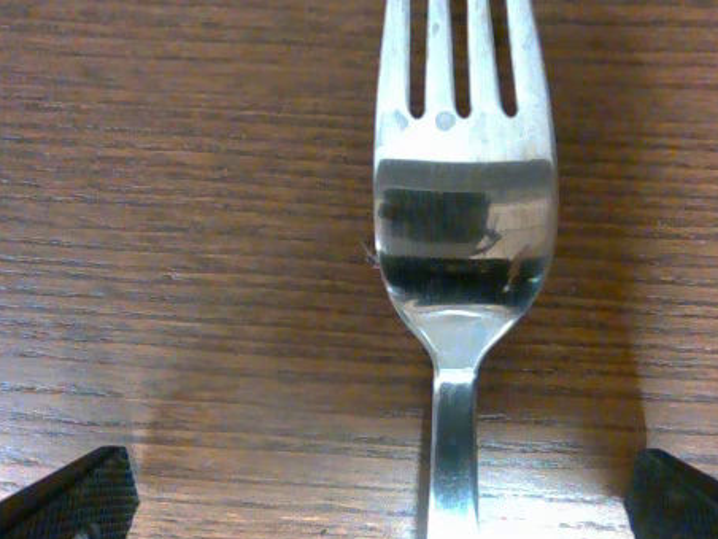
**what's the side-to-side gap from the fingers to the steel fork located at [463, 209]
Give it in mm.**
14 millimeters to the right

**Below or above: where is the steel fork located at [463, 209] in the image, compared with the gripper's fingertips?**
above

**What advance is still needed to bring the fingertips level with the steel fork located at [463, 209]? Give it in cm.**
0.6 centimeters

